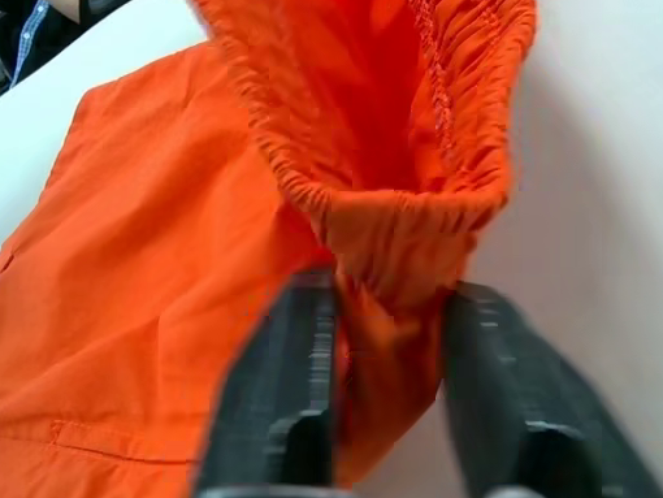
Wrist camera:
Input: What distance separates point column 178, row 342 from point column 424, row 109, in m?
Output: Best guess: 0.099 m.
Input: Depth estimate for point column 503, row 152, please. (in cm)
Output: It's 7.7 cm away.
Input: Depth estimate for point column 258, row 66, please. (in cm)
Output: Around 10.1 cm.
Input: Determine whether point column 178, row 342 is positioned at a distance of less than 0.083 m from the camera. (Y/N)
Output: N
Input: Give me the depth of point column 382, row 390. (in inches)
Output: Around 3.6 in.
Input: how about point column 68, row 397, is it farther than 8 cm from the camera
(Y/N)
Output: Y
